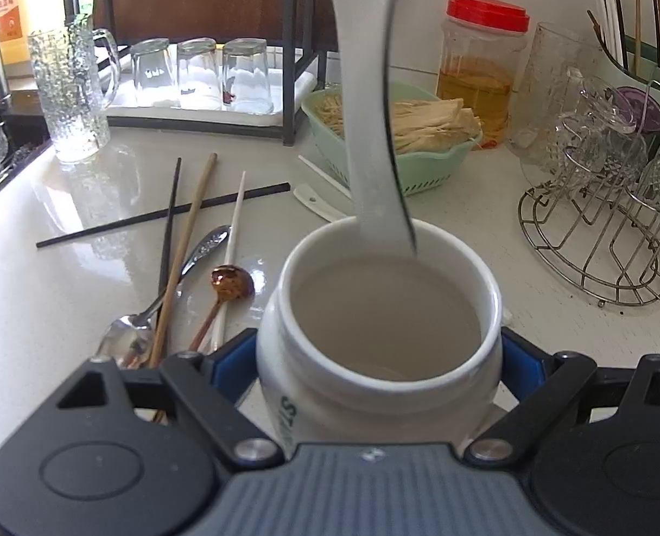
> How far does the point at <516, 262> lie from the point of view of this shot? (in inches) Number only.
11.8
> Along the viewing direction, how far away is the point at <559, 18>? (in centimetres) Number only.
36.0
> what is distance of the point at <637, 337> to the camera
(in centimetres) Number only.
24.5
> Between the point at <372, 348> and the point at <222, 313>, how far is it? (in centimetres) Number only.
14.2
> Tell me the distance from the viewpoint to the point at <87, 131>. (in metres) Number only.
0.379
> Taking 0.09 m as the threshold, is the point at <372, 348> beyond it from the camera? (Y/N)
Y
